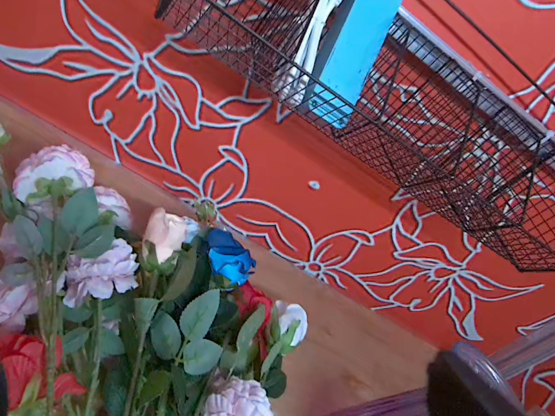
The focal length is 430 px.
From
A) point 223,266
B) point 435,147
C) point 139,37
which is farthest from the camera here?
point 435,147

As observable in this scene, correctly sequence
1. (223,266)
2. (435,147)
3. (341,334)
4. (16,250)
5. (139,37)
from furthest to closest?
(341,334) > (435,147) > (139,37) > (223,266) > (16,250)

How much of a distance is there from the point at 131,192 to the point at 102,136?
90 mm

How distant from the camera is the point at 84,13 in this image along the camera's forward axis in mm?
501

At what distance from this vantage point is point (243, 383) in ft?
1.436

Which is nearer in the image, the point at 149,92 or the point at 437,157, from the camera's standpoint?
the point at 149,92

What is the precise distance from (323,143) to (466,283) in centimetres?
40.2

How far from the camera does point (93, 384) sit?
0.402 m

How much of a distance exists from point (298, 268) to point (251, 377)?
0.276m

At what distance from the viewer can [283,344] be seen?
1.893 ft

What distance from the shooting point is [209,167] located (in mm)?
673

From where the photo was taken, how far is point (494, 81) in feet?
1.990

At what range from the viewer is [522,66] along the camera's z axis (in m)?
0.595

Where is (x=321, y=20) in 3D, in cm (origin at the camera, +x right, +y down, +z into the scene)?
(4.3, -17.7, 42.3)

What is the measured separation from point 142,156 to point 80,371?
31.9 cm

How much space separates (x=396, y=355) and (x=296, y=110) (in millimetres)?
532

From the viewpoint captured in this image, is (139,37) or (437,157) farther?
(437,157)

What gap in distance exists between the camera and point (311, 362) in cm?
67.9

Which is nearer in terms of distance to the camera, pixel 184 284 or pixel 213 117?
pixel 184 284

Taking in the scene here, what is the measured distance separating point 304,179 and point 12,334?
0.458 metres

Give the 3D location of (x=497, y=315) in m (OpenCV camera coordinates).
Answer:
(0.406, 0.178, 0.941)

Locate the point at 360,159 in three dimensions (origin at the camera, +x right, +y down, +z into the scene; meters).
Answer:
(0.121, -0.074, 0.678)

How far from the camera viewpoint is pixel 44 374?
352mm
